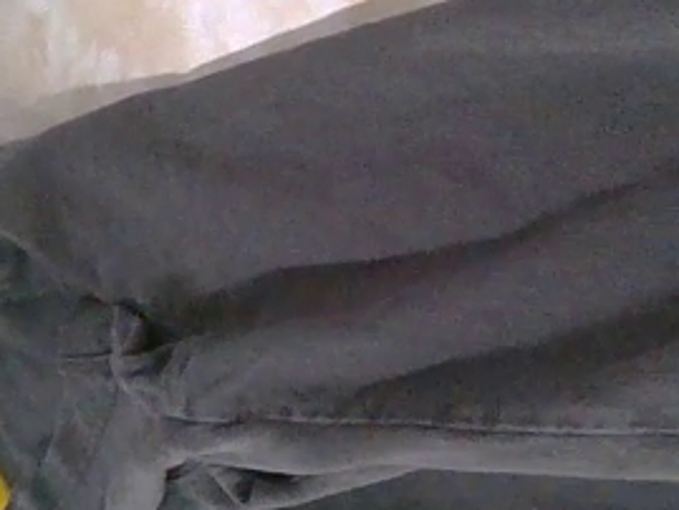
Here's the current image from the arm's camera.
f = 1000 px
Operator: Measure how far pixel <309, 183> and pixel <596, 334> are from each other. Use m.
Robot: Best guess: 0.110 meters.
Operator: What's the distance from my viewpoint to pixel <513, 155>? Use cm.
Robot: I'd say 25.6 centimeters.
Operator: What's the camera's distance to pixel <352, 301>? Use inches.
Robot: About 11.7 inches.
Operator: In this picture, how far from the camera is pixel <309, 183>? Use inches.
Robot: About 12.2 inches from the camera.
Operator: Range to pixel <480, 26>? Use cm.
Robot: 24.5 centimeters.
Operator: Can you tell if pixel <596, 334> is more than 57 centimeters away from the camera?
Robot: No
